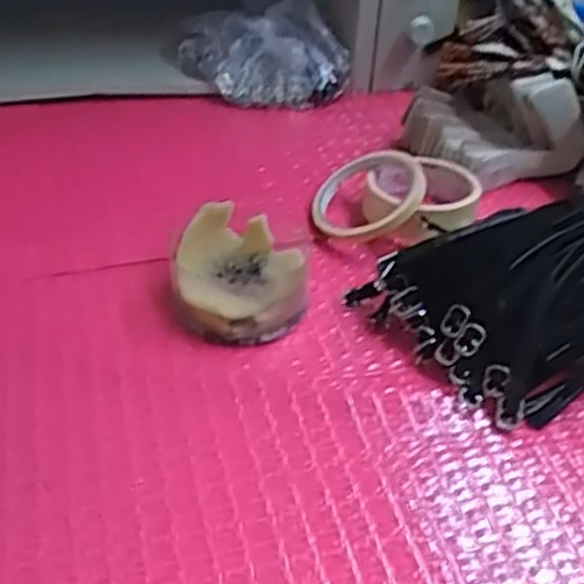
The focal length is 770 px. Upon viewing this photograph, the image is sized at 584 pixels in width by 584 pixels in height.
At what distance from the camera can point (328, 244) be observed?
60.7 centimetres

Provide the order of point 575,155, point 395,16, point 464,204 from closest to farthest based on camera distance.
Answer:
point 464,204 → point 575,155 → point 395,16

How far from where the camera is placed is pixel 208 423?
17.51 inches

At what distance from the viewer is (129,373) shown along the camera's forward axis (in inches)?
19.73

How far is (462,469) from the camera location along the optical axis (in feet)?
1.423

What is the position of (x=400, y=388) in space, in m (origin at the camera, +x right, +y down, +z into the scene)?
(0.068, 0.061, 0.482)

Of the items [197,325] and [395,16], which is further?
[395,16]

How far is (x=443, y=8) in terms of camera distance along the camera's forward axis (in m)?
0.798

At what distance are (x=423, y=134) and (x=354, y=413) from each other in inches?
13.14

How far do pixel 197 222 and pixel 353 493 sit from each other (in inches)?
8.80

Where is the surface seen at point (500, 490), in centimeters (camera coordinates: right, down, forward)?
(11.5, 10.9, 42.4)

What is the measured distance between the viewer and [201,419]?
17.66 inches

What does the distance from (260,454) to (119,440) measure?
87 mm

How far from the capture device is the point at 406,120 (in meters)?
0.725

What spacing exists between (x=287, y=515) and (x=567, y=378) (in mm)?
202

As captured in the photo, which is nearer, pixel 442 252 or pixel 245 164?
pixel 442 252

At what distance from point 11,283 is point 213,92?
343mm

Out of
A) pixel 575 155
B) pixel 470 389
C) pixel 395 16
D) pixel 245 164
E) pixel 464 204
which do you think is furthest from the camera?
pixel 245 164

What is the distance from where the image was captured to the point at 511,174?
26.53 inches

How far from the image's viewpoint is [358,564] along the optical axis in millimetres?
386

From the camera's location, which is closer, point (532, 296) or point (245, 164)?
point (532, 296)

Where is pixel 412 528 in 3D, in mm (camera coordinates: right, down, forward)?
(63, 125, 403)

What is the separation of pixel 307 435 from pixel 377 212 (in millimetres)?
232
